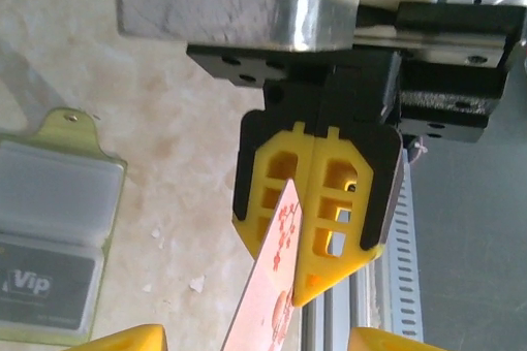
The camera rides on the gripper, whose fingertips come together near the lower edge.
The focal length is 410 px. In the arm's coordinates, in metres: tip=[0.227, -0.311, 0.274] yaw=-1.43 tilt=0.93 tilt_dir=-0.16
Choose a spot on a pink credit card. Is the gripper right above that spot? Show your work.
Pink credit card: at (267, 298)
Spot straight below the gripper: (248, 348)
Error right in the image ≈ 0.008 m
Error up in the image ≈ 0.013 m
Image right, in the arm's axes = (cos(yaw), sin(yaw)) = (cos(-1.43), sin(-1.43)) = (0.140, -0.990)
Image up, in the arm's axes = (-sin(yaw), cos(yaw)) = (0.990, 0.140)
Move = error right × image right + error up × image up = 0.008 × (0.140, -0.990) + 0.013 × (0.990, 0.140) = (0.014, -0.006) m
New position = tip + move = (0.227, -0.311) + (0.014, -0.006) = (0.241, -0.317) m
Distance to move = √(0.014² + (-0.006)²) = 0.015 m
Lined up (within 0.02 m)? 0.015 < 0.02, so yes
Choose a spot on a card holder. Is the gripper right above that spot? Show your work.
Card holder: at (29, 247)
Spot straight below the gripper: (248, 348)
Error right in the image ≈ -0.089 m
Error up in the image ≈ 0.080 m
Image right, in the arm's axes = (cos(yaw), sin(yaw)) = (cos(-1.43), sin(-1.43)) = (0.140, -0.990)
Image up, in the arm's axes = (-sin(yaw), cos(yaw)) = (0.990, 0.140)
Move = error right × image right + error up × image up = -0.089 × (0.140, -0.990) + 0.080 × (0.990, 0.140) = (0.067, 0.099) m
New position = tip + move = (0.227, -0.311) + (0.067, 0.099) = (0.294, -0.212) m
Distance to move = √(0.067² + 0.099²) = 0.120 m
Lined up (within 0.02 m)? 0.120 ≥ 0.02, so no
